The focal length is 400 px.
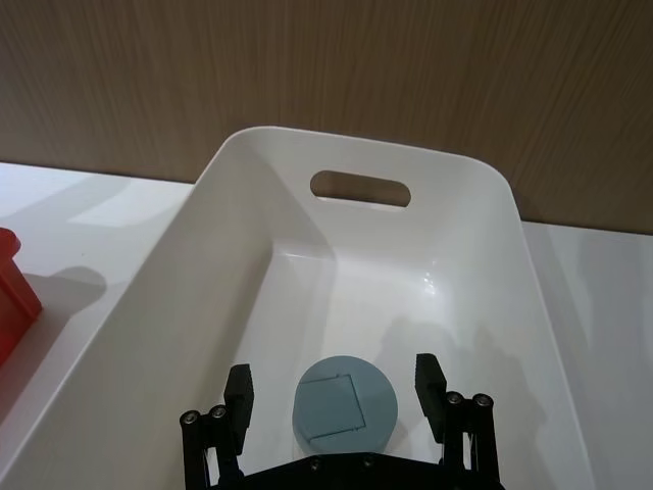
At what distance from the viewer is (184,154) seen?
0.41 meters

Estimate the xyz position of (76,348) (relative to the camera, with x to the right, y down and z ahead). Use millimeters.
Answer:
(-180, 74, 288)

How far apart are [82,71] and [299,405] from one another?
352 mm

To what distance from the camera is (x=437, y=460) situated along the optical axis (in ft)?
0.82

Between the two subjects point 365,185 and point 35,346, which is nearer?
point 35,346

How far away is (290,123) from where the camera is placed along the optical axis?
0.37 m

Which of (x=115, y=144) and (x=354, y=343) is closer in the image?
(x=354, y=343)

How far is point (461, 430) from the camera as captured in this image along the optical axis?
0.13 m

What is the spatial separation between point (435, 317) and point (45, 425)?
26.0 centimetres

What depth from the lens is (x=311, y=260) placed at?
359 millimetres

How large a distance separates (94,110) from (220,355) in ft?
0.89

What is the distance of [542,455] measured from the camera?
0.16 meters

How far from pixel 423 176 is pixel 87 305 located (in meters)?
0.28

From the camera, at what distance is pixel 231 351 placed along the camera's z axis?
0.966 ft

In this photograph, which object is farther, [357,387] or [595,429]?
[595,429]

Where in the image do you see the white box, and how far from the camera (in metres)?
(256, 256), 0.344 metres

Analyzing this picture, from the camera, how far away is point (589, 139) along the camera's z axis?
1.165 feet

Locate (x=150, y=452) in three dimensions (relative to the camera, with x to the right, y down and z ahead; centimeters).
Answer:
(-9.4, 11.1, 21.4)
